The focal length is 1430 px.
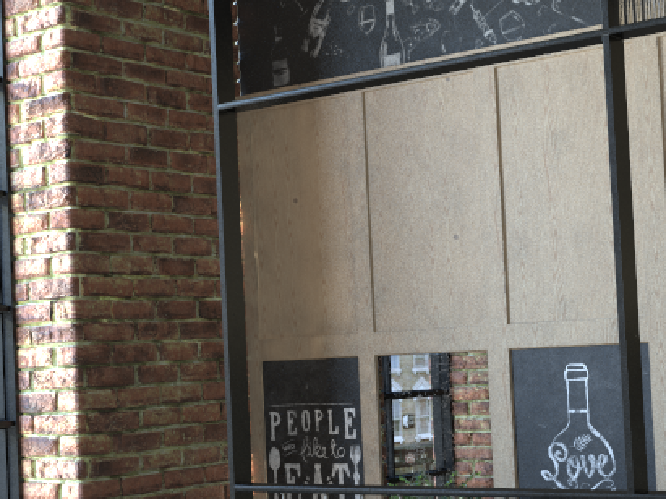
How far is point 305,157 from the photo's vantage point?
15.0 feet

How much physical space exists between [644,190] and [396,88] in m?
0.86

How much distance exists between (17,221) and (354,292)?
1060mm

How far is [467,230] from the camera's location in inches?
167

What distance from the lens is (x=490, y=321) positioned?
4.17 m

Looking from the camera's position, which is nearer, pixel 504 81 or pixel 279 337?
pixel 504 81

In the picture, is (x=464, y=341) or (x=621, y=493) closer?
(x=621, y=493)

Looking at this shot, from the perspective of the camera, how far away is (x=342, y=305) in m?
4.48

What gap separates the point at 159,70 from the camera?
4.43m

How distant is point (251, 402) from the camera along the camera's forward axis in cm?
466

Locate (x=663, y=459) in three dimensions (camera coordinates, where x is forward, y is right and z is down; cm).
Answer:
(387, 88, 56)

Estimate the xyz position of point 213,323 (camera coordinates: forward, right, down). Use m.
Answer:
(4.54, -0.38, 0.24)

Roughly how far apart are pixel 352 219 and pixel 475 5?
2.43ft

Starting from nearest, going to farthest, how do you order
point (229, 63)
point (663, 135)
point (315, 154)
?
point (229, 63), point (663, 135), point (315, 154)

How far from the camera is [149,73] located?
440 cm

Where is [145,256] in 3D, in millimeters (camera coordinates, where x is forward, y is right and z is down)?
(4302, -571, 22)

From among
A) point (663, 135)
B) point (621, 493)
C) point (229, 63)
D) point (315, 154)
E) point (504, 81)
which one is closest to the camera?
point (621, 493)

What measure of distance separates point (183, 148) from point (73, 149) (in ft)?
1.59

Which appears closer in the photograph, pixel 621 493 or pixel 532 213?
pixel 621 493

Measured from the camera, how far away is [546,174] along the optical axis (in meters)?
4.10

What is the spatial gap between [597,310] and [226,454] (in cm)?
129

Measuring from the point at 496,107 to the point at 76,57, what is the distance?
1.22 m

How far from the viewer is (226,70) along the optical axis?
8.31 feet
